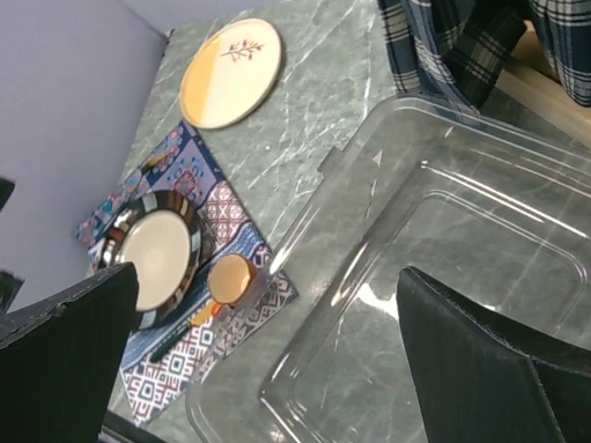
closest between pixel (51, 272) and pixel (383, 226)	Pixel (383, 226).
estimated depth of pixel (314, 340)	539 mm.
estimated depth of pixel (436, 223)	510 mm.
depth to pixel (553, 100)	441 mm.
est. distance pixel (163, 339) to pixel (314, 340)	242 mm.
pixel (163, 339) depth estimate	650 mm.
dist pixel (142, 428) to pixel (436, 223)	480 mm.
